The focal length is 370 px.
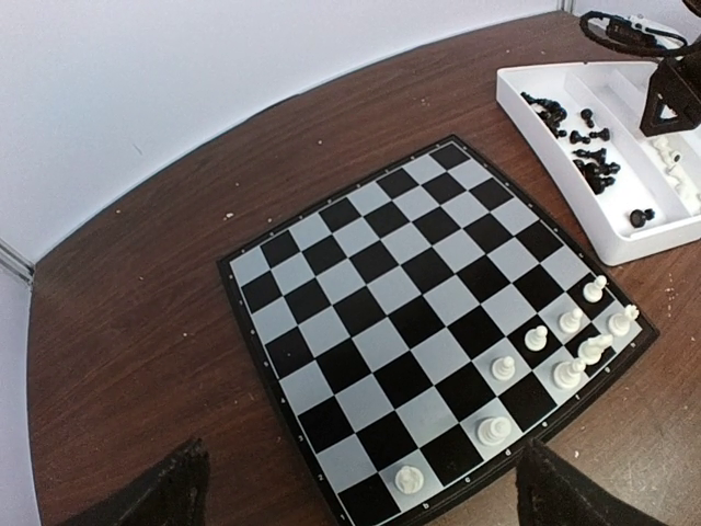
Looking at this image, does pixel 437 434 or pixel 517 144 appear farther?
pixel 517 144

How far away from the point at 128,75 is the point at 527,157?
51.0 centimetres

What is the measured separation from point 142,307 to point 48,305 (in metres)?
0.211

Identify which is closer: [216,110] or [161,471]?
[161,471]

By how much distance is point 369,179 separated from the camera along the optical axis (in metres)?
0.353

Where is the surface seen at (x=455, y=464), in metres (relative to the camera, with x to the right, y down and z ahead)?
(0.061, 0.123, 0.213)

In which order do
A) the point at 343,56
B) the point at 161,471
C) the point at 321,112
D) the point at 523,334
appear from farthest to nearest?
the point at 343,56
the point at 321,112
the point at 523,334
the point at 161,471

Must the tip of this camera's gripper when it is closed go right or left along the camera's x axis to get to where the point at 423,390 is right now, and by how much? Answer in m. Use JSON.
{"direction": "right", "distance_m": 0.042}

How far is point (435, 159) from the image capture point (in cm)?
35.2

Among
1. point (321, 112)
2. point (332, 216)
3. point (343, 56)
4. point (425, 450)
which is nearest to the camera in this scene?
point (425, 450)

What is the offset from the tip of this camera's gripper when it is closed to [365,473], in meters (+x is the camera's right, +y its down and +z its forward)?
(0.002, 0.080, 0.128)

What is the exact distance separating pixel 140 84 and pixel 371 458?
51.9 centimetres

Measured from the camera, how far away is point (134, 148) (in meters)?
0.459

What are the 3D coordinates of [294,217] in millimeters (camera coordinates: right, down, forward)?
(-64, -54, 347)

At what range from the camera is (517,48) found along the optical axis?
1.571 feet

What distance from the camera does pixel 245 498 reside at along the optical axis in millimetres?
237

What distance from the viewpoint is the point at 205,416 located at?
0.277m

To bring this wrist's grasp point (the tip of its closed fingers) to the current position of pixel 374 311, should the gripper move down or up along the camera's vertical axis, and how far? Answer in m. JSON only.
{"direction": "up", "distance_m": 0.024}

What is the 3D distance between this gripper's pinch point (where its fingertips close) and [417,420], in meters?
0.152

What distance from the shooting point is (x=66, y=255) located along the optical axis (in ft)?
1.435

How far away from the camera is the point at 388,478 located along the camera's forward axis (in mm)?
217

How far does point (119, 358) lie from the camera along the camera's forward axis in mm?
324

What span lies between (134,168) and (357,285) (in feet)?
1.408

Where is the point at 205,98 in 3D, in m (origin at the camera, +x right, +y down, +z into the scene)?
(-0.225, -0.254, 0.461)

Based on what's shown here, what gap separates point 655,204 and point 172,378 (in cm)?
50.4

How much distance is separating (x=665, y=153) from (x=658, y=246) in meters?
0.154

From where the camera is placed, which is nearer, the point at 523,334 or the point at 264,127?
the point at 523,334
